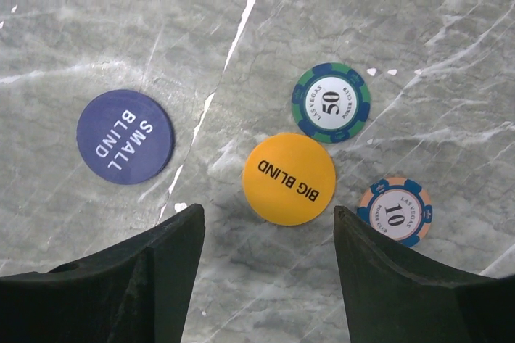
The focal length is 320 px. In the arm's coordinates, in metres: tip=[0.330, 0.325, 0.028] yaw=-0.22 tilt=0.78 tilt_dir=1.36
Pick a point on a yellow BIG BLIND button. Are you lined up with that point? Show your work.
Yellow BIG BLIND button: at (290, 173)
Where the gripper would land if lowered vertically: (269, 205)
Gap right in the image ≈ 0.012 m
Gap up in the image ≈ 0.017 m
Image right, in the arm's axes = (cos(yaw), sin(yaw)) = (cos(-0.22), sin(-0.22)) = (0.976, -0.218)
Image up, in the arm's axes = (-sin(yaw), cos(yaw)) = (0.218, 0.976)
Move = gap right × image right + gap up × image up = 0.012 × (0.976, -0.218) + 0.017 × (0.218, 0.976) = (0.015, 0.014) m
New position = tip + move = (0.330, 0.325) + (0.015, 0.014) = (0.345, 0.339) m
Distance to move = √(0.015² + 0.014²) = 0.021 m
Lined up (within 0.02 m)? 0.021 ≥ 0.02, so no
